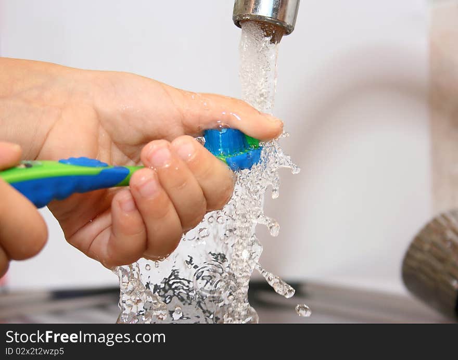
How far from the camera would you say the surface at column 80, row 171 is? 277 millimetres.
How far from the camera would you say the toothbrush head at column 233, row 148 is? 324 millimetres.
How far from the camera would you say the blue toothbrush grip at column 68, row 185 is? 275 millimetres.
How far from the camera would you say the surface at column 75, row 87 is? 350 millimetres.
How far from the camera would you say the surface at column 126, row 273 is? 355 millimetres.
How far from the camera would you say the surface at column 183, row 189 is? 311 millimetres.
